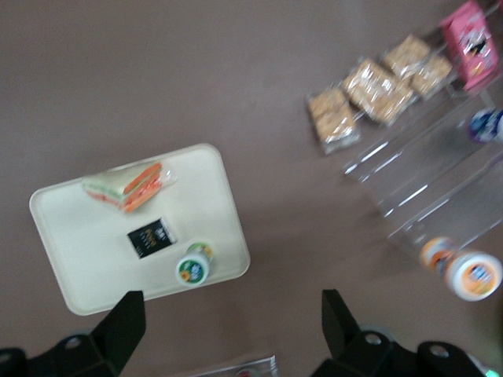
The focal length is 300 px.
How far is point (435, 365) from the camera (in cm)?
8.3
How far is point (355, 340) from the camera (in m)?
0.096
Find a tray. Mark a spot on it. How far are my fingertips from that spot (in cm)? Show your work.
Where the fingertips would meet: at (235, 292), depth ≈ 15.5 cm
Tray: at (78, 259), depth ≈ 60.0 cm
Forward = object depth − fingertip depth = 60.0 − 15.5 = 44.5 cm
Right of the fingertips ≈ -34.3 cm
Down from the fingertips ≈ 8.8 cm
Distance = √(forward² + right² + down²) = √(44.5² + (-34.3)² + 8.8²) = 56.9 cm
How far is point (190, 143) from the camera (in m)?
0.570
